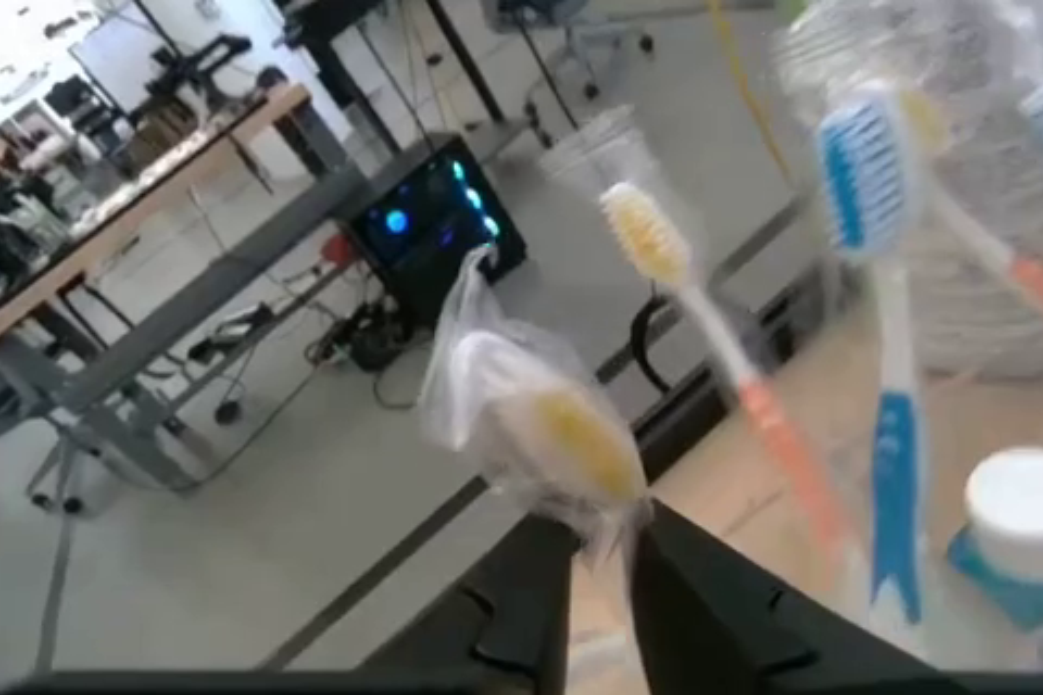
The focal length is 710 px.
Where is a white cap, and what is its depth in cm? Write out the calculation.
Position in the image: (1031, 489)
Edges: (1031, 448), (1031, 580)
Apparent size = 580 − 448 = 132 px
Physical size ≈ 2.8 cm
Distance = focal length × physical size / apparent size = 710 × 2.8 / 132 = 15.1 cm
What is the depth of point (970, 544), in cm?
16.3
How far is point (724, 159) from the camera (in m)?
2.244
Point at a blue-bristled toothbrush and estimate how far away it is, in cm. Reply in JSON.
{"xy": [872, 187], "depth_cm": 14.2}
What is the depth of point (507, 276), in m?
2.423
